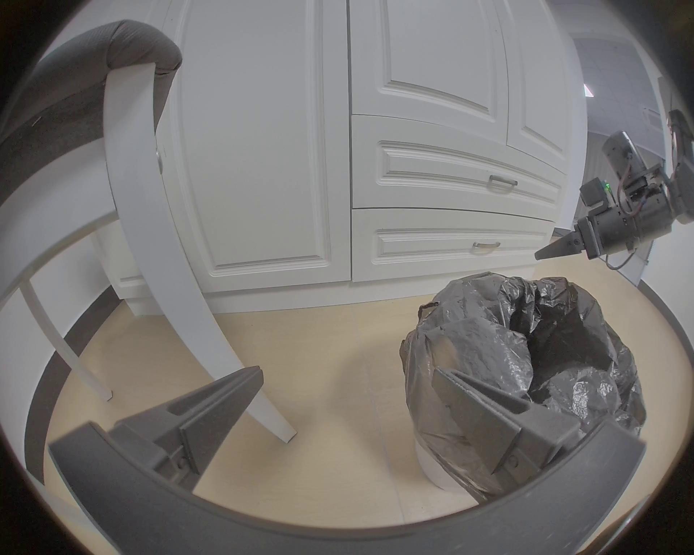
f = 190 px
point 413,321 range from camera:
460 mm
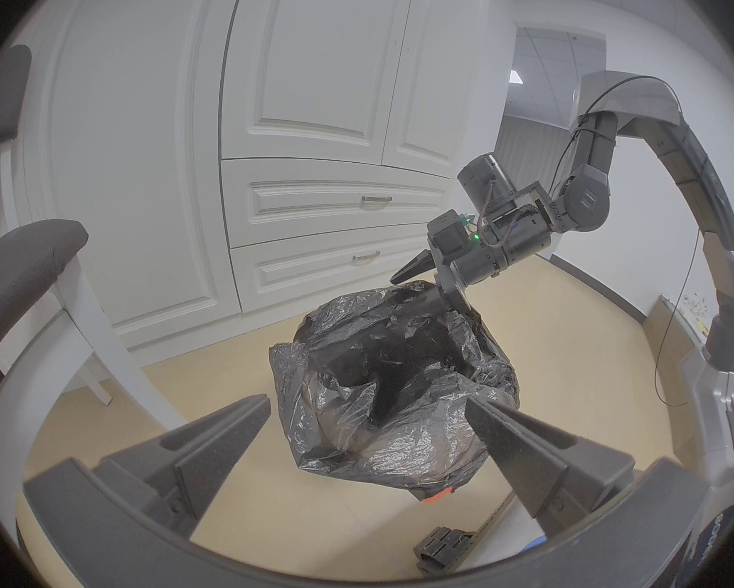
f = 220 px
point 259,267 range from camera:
480 mm
